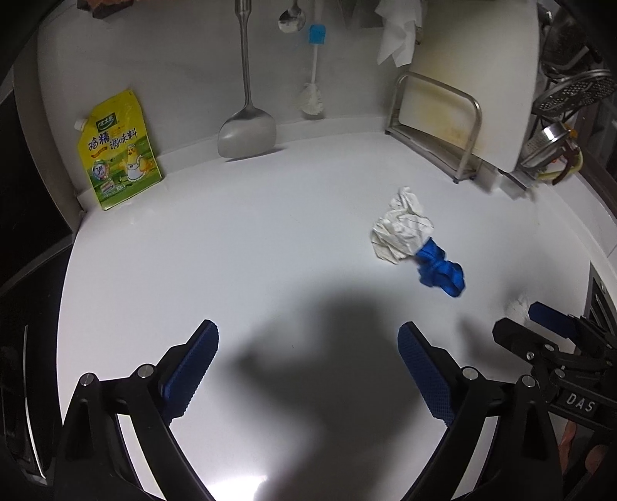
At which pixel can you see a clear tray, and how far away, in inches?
I don't see any clear tray in this image.
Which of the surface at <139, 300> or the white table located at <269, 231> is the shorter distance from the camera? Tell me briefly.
Pretty sure it's the surface at <139, 300>.
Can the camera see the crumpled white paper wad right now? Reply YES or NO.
YES
